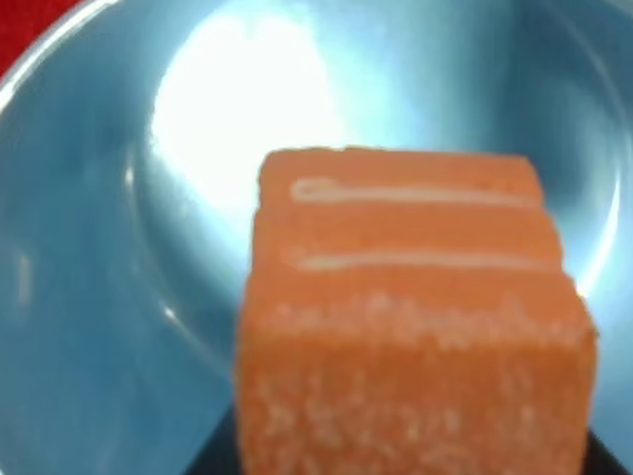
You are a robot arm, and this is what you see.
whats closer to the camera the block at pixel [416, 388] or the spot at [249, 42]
block at pixel [416, 388]
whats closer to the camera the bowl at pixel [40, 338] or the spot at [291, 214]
spot at [291, 214]
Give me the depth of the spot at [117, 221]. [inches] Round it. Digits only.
7
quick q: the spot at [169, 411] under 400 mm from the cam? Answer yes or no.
yes
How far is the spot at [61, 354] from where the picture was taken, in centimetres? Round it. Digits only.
17
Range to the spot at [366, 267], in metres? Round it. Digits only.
0.08
